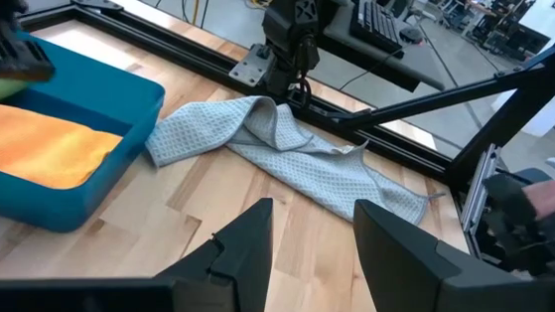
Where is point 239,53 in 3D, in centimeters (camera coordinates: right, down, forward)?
(-7.8, -21.4, 67.2)

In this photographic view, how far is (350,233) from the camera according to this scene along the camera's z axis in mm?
405

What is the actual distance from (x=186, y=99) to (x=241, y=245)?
0.46 m

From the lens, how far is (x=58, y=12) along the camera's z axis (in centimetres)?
52.1

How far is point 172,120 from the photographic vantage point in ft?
1.30

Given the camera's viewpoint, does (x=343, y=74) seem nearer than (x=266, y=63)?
No

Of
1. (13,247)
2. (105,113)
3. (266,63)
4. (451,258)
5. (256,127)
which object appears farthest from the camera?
(266,63)

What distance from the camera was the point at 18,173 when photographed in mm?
270

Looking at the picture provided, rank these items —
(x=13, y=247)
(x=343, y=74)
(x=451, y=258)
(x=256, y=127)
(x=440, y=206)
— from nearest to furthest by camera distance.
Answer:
(x=451, y=258), (x=13, y=247), (x=256, y=127), (x=440, y=206), (x=343, y=74)

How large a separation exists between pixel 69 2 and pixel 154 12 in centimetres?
16.3

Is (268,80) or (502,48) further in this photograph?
(502,48)

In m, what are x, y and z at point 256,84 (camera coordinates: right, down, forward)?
(-0.036, -0.123, 0.561)

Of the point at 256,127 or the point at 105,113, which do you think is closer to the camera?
the point at 105,113

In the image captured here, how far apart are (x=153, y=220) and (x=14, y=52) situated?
0.19 meters

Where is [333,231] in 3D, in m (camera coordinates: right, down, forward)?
(0.069, 0.093, 0.398)

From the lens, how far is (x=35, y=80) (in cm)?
29.7

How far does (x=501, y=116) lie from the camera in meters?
0.50

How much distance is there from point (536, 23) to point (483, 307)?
569.5 cm

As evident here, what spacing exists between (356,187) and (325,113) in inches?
6.32

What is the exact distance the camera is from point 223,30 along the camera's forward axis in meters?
2.78

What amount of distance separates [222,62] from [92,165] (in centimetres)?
36.2

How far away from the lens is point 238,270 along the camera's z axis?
0.06 meters

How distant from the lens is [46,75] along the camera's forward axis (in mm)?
299
